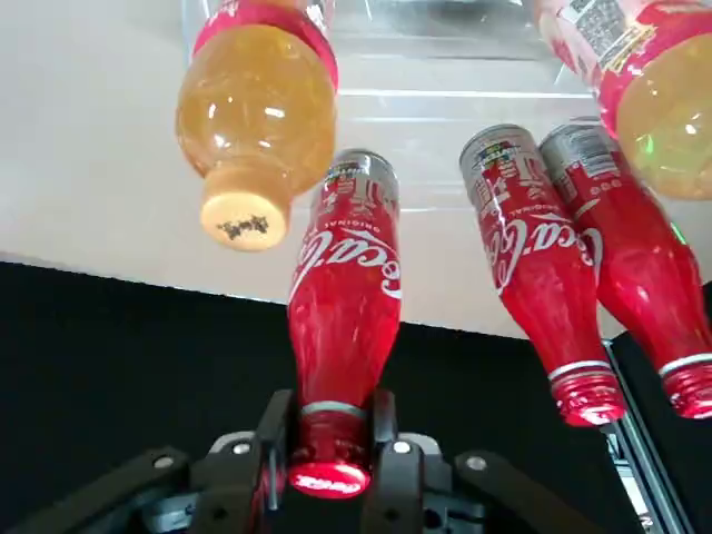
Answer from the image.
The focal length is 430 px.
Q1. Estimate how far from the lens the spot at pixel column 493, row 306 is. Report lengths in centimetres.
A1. 75.6 centimetres

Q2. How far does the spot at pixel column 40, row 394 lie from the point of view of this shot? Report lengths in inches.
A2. 21.7 inches

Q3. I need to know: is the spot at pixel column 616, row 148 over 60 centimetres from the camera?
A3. no

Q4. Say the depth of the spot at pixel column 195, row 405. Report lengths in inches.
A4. 23.5 inches

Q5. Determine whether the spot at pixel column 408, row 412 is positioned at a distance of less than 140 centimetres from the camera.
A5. yes

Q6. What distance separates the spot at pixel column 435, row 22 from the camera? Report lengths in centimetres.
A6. 37.1 centimetres

